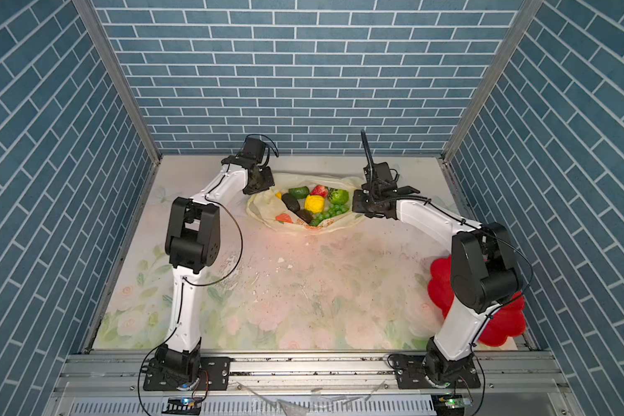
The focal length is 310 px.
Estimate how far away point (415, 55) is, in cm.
95.5
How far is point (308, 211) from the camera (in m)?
1.03
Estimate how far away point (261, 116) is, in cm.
112.4
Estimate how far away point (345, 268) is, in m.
0.93
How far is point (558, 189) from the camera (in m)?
0.76
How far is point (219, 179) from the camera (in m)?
0.69
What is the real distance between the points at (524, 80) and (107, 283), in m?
1.37
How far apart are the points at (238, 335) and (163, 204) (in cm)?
52.7
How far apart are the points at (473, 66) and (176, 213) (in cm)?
99.8
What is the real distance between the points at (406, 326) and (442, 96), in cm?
76.1
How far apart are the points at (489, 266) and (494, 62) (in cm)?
73.3
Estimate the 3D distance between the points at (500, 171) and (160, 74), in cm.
113.2
